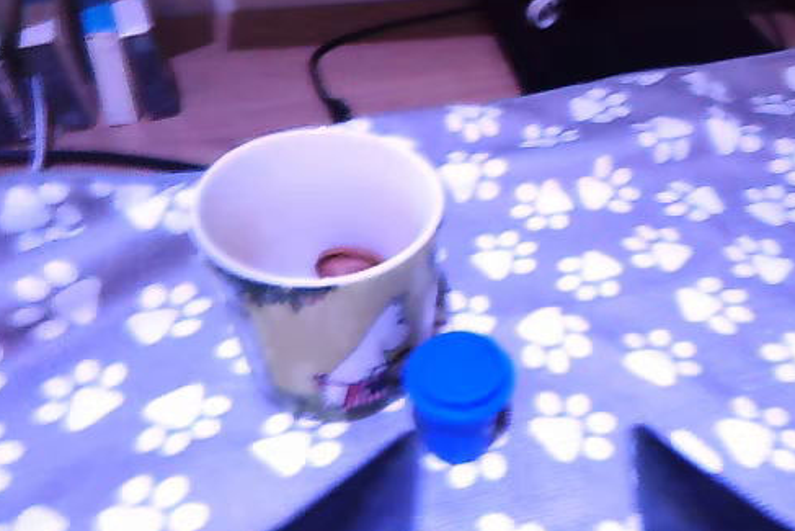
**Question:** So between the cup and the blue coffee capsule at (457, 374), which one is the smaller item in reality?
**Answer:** blue coffee capsule

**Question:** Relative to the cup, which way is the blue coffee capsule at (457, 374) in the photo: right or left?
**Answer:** right

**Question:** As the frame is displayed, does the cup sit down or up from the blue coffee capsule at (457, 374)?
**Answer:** up

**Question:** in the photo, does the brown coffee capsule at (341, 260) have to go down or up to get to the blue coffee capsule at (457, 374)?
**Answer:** down

